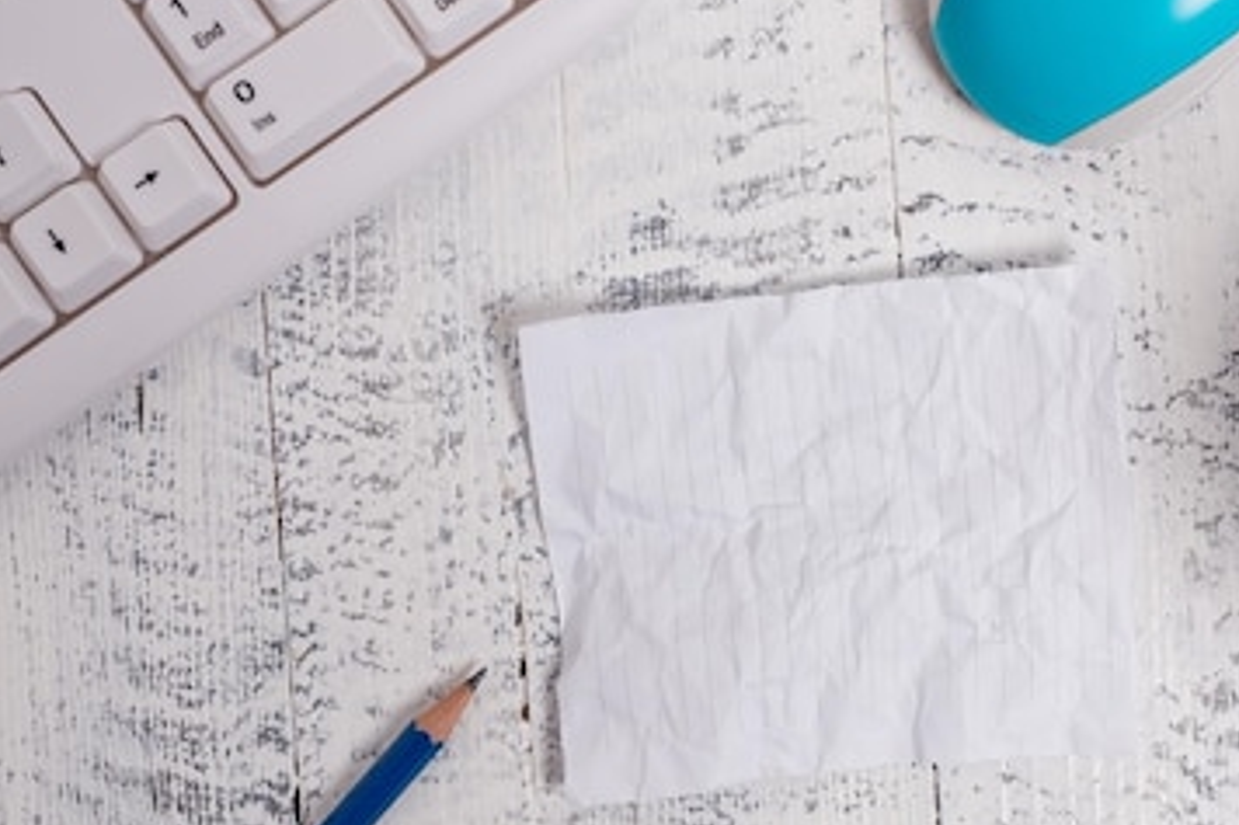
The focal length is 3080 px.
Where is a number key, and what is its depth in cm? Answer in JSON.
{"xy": [207, 22], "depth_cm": 50.5}
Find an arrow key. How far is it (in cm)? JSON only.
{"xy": [74, 245], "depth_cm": 50.4}
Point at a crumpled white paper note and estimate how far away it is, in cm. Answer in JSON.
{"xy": [837, 534], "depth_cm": 55.8}
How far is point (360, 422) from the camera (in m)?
0.561
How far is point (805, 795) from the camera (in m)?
0.562
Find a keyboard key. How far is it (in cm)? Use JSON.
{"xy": [314, 81], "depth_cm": 50.6}
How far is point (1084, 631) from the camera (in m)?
0.559
